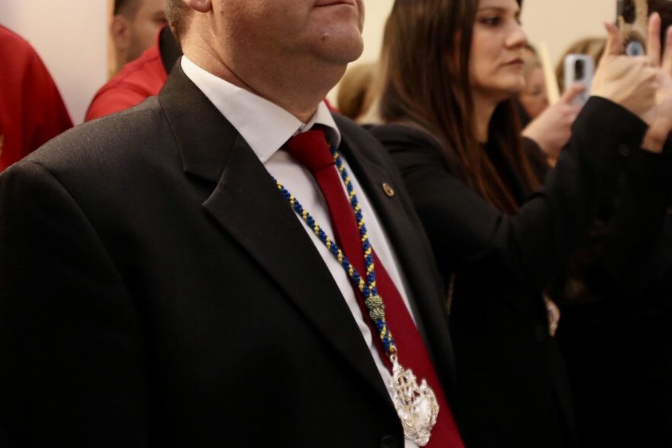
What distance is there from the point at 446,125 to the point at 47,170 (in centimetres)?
113

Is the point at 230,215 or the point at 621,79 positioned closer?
the point at 230,215

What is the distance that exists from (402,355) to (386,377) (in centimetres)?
5

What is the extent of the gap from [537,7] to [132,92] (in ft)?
18.2

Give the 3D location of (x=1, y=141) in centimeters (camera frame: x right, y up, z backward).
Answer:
(-58, 15, -201)

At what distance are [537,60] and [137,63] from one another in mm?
2467

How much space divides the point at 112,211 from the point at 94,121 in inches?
6.9

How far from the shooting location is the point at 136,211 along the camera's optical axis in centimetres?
134

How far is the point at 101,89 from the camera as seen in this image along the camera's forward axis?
244 centimetres

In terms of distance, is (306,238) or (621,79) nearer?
(306,238)

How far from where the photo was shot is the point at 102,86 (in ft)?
8.12

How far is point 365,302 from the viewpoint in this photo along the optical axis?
4.96 ft

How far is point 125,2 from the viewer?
3.67m

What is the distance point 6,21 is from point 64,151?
3.75ft

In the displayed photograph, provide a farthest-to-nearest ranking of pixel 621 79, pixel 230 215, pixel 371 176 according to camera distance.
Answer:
1. pixel 621 79
2. pixel 371 176
3. pixel 230 215

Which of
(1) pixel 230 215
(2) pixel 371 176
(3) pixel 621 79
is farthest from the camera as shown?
(3) pixel 621 79

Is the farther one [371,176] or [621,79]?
[621,79]

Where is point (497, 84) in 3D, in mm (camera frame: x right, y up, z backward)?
(334, 289, -2247)

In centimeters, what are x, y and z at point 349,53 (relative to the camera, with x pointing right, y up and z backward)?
(2, 23, -150)

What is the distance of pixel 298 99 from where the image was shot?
5.05 feet

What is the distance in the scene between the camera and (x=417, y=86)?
229 cm

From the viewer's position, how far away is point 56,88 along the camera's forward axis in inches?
86.4

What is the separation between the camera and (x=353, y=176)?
5.63ft
